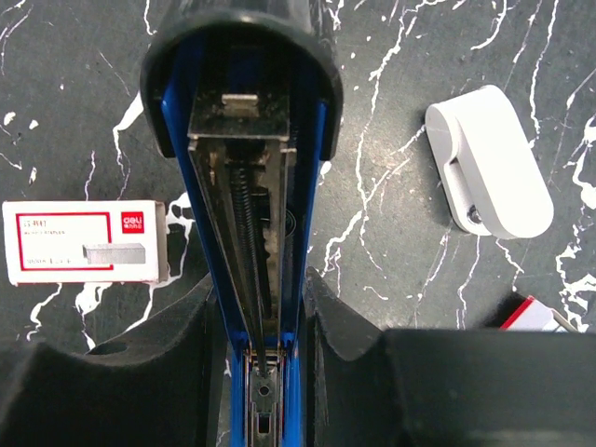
Depth reading at pixel (115, 255) in mm? Just the number.
178
Find which of pixel (317, 335) and pixel (585, 50) lies farther from the camera.
pixel (585, 50)
how far apart pixel (535, 219) and pixel (317, 335)
(Unit: mm) Just the number.
119
